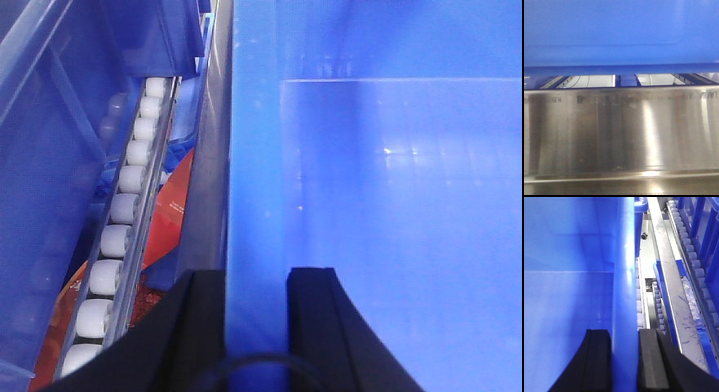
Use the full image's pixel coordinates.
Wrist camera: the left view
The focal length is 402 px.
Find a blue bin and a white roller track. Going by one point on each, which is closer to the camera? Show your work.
Blue bin: pixel (367, 205), depth ≈ 28.4 cm
White roller track: pixel (123, 213), depth ≈ 40.6 cm
Compare the depths: 28.4 < 40.6
Closer: blue bin
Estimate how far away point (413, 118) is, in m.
0.316
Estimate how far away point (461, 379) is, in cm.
24.4
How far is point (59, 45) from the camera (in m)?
0.294
